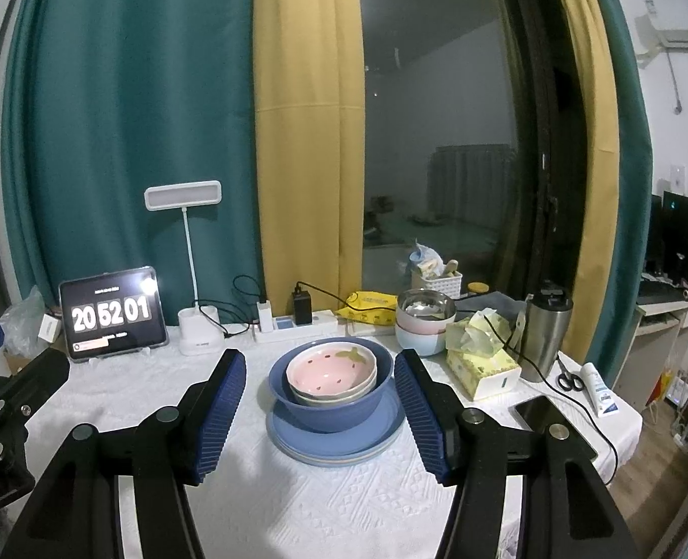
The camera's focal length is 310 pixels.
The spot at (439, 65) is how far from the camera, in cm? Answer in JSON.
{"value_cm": 92.6}
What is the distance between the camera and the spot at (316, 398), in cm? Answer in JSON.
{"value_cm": 35.1}
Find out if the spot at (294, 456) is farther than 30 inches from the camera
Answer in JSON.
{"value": false}
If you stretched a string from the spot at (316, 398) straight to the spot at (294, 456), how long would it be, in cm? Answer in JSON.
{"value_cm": 9.5}
